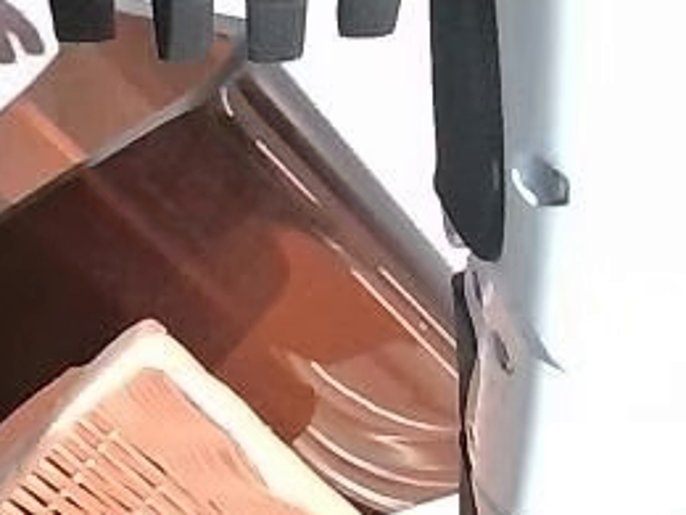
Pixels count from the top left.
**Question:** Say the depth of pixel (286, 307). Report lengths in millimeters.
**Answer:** 358

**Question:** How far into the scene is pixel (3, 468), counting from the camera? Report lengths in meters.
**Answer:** 0.230

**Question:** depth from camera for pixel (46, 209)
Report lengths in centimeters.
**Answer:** 31.9

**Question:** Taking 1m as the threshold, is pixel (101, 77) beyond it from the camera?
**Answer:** no

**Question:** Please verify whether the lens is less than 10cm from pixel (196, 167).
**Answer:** no

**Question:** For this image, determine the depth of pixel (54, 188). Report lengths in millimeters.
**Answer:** 311

